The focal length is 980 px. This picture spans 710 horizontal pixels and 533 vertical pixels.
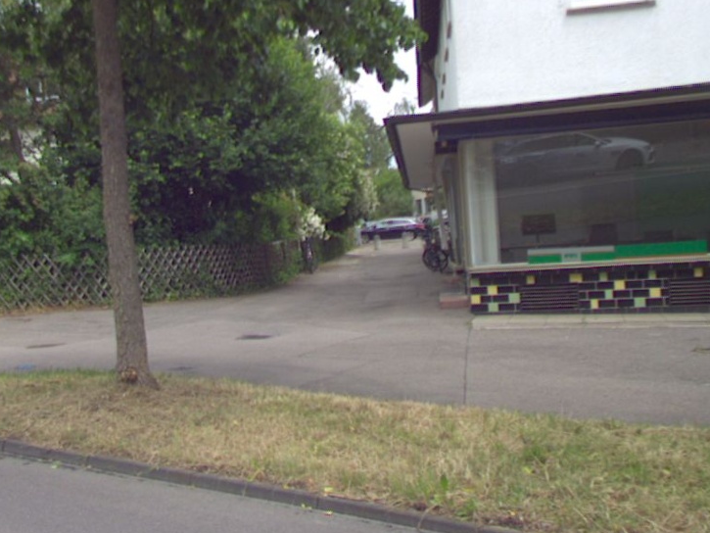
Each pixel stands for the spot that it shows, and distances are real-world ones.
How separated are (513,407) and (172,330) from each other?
8140mm

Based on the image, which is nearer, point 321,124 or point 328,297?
point 328,297

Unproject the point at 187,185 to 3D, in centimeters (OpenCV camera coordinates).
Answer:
(-360, -168, 2059)

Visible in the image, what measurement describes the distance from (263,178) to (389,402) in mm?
13593

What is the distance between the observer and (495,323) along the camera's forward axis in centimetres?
1410

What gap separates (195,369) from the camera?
1066 centimetres

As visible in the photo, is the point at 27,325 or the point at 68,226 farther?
the point at 68,226

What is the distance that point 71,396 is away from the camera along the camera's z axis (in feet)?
27.4

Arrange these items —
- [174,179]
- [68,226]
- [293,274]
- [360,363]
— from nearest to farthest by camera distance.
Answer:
[360,363] → [68,226] → [174,179] → [293,274]

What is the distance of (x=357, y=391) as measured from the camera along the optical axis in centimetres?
904

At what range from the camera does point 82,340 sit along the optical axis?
46.4 feet

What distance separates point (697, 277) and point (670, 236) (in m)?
3.17

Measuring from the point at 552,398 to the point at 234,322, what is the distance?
334 inches

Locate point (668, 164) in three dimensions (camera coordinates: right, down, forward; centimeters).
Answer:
(601, -195, 2027)

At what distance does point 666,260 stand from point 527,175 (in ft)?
20.8

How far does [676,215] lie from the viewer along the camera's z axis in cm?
2027

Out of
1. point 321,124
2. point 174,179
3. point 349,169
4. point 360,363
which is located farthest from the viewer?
point 349,169

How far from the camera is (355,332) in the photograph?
13843 millimetres

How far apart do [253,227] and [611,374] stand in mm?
15616

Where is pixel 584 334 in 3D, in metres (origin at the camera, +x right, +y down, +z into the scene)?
(2.76, 0.81, 12.63)

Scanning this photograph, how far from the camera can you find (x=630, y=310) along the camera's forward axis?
1471cm

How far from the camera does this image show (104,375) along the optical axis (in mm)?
9928

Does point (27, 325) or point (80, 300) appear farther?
point (80, 300)
